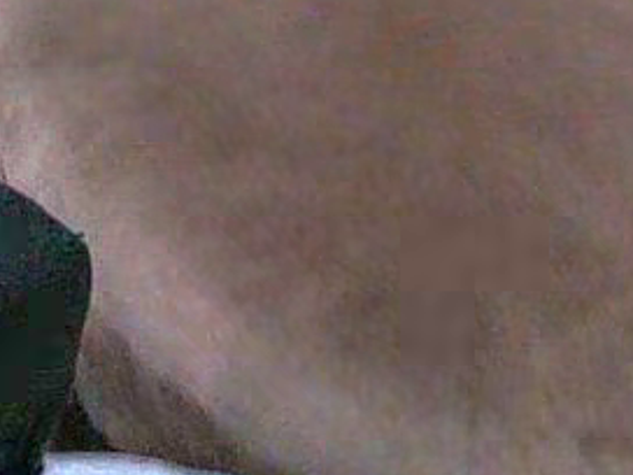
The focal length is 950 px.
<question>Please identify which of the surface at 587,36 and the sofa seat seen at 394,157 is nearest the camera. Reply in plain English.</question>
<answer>In the depth comparison of the surface at 587,36 and the sofa seat seen at 394,157, the closer one is the sofa seat seen at 394,157.</answer>
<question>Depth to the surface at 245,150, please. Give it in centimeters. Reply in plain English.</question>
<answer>The surface at 245,150 sits 43.7 centimeters from the camera.</answer>
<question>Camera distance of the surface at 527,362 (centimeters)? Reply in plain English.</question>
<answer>The camera sees the surface at 527,362 at a depth of 36.3 centimeters.</answer>
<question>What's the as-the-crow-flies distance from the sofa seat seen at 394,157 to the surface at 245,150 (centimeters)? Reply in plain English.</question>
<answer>Measured in 3D, the distance from the sofa seat seen at 394,157 to the surface at 245,150 is 6.9 centimeters.</answer>
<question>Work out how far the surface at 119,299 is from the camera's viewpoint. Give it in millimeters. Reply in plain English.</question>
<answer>Relative to the camera, the surface at 119,299 sits at a depth of 412 millimeters.</answer>
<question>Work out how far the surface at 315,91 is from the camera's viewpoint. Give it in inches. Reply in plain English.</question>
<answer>The depth of the surface at 315,91 is 18.1 inches.</answer>
